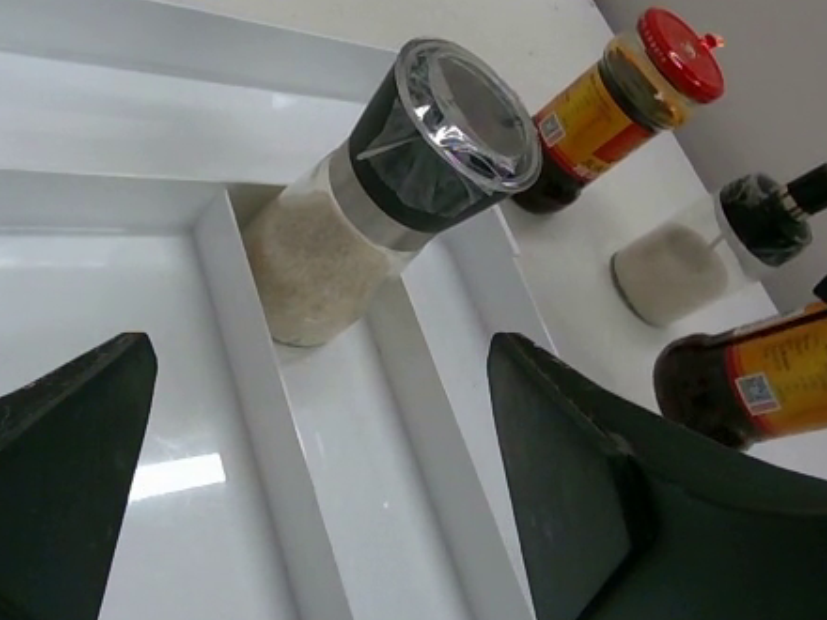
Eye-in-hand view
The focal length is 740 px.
Query: Sideways adjustment for the small jar seen at [440, 145]?
Result: That's 3.5 cm to the right.
Query: How far off is the white tray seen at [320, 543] from the hand's fingertips?
Result: approx 13.3 cm
Query: Along the approach direction, how far must the gripper still advance to reach the small jar seen at [440, 145]?
Result: Something like 9.0 cm.
